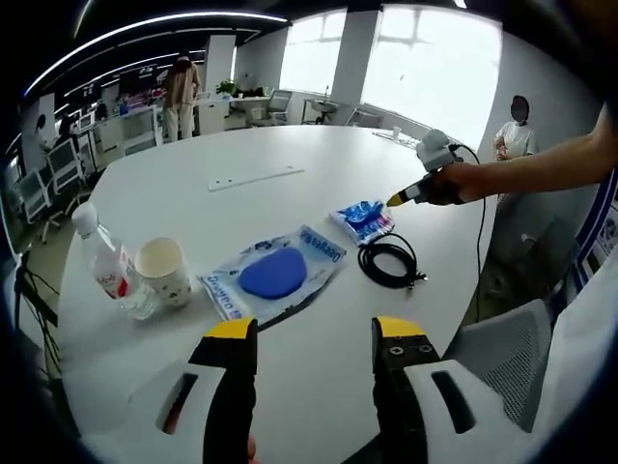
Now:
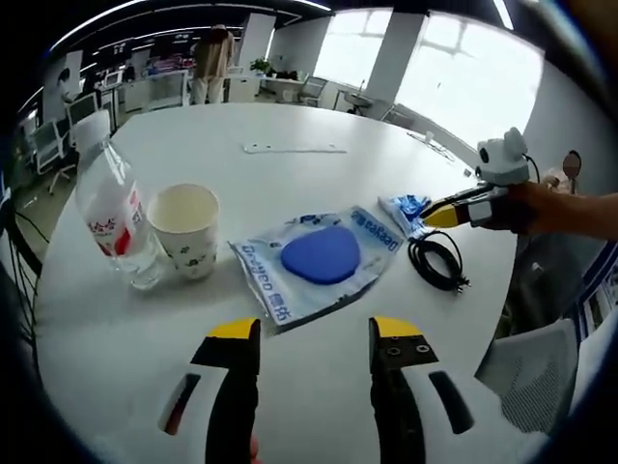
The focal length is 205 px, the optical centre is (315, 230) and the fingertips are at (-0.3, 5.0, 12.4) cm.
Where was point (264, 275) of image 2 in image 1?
[225, 297]
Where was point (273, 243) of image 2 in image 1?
[232, 271]
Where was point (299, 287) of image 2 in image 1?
[254, 303]
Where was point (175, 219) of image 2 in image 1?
[155, 267]
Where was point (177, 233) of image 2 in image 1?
[157, 277]
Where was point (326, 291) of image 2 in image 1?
[276, 304]
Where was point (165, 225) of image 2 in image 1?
[149, 272]
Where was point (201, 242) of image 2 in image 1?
[175, 280]
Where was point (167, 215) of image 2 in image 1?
[149, 264]
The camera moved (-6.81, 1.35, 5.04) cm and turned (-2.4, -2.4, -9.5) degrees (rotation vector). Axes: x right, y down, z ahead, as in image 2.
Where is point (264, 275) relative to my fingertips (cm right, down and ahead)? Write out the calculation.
Same point in image 1: (225, 297)
Lens distortion: too large to triangulate
Depth by eye: about 19.8 cm
Right of the camera: about -5.1 cm
Down from the camera: about 4.4 cm
From the fingertips = (right, down, depth) - fingertips = (-5.1, 4.4, 19.8) - (-0.3, 5.0, 12.4) = (-4.8, -0.6, 7.4) cm
Would closing now pinch that exact spot? no
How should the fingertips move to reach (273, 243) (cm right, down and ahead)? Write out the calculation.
Same point in image 1: (232, 271)
Lens distortion: too large to triangulate
Depth by eye: about 23.9 cm
Right of the camera = (x - centre x) * depth / focal length = (273 - 315) * 23.9 / 205 = -4.9 cm
Down from the camera = (y - centre y) * depth / focal length = (243 - 230) * 23.9 / 205 = 1.5 cm
From the fingertips = (right, down, depth) - fingertips = (-4.9, 1.5, 23.9) - (-0.3, 5.0, 12.4) = (-4.6, -3.5, 11.5) cm
Would closing now pinch that exact spot? no
